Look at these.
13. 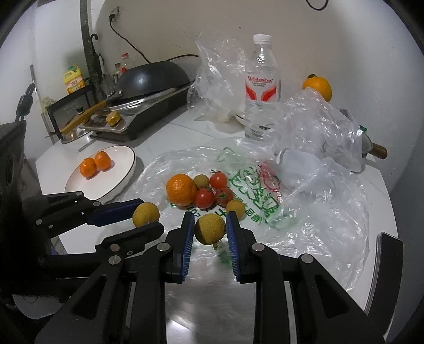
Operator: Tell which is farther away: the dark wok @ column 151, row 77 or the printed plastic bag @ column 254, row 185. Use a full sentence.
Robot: Comparing the dark wok @ column 151, row 77 with the printed plastic bag @ column 254, row 185, the object at greater depth is the dark wok.
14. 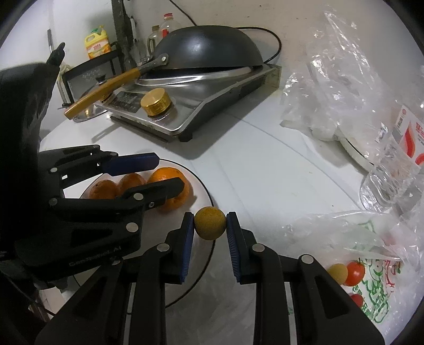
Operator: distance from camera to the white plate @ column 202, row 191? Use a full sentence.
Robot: As far as I can tell, the white plate @ column 202, row 191 is 161 millimetres from the camera.
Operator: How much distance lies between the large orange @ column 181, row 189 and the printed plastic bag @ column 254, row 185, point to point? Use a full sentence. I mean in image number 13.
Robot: The distance separating the large orange @ column 181, row 189 and the printed plastic bag @ column 254, row 185 is roughly 109 millimetres.
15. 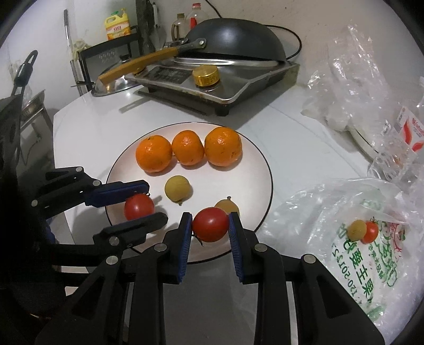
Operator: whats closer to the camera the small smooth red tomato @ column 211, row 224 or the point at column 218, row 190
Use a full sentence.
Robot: Looking at the small smooth red tomato @ column 211, row 224 and the point at column 218, row 190, what sits nearer the lens is the small smooth red tomato @ column 211, row 224.
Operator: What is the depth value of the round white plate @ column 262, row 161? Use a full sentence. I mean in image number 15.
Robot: The range from the camera to the round white plate @ column 262, row 161 is 171 millimetres.
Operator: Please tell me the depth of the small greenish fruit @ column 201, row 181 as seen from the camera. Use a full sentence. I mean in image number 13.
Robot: The camera is separated from the small greenish fruit @ column 201, row 181 by 242 millimetres.
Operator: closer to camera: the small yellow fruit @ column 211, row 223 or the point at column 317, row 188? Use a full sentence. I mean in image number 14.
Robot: Weighing the small yellow fruit @ column 211, row 223 against the point at column 317, row 188 for camera distance, the nearer is the small yellow fruit @ column 211, row 223.
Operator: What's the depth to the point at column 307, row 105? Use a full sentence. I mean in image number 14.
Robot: The range from the camera to the point at column 307, row 105 is 230 millimetres.
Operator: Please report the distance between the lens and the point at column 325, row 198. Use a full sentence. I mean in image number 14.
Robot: The point at column 325, row 198 lies at roughly 178 millimetres from the camera.
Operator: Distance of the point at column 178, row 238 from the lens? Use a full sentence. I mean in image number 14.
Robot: The depth of the point at column 178, row 238 is 89 millimetres.
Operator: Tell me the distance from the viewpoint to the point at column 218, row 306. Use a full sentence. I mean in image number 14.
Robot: In camera coordinates, the point at column 218, row 306 has a depth of 107 millimetres.
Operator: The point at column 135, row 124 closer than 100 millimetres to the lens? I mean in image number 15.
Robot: no
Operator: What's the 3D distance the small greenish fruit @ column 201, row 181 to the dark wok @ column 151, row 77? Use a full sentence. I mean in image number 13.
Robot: The small greenish fruit @ column 201, row 181 and the dark wok @ column 151, row 77 sit about 419 millimetres from each other.
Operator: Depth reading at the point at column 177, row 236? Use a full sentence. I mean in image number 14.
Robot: The z-distance from the camera to the point at column 177, row 236 is 91 millimetres.
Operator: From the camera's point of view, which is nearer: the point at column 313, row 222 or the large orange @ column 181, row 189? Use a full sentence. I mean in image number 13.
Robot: From the camera's viewpoint, the closer of the point at column 313, row 222 and the large orange @ column 181, row 189 is the point at column 313, row 222.
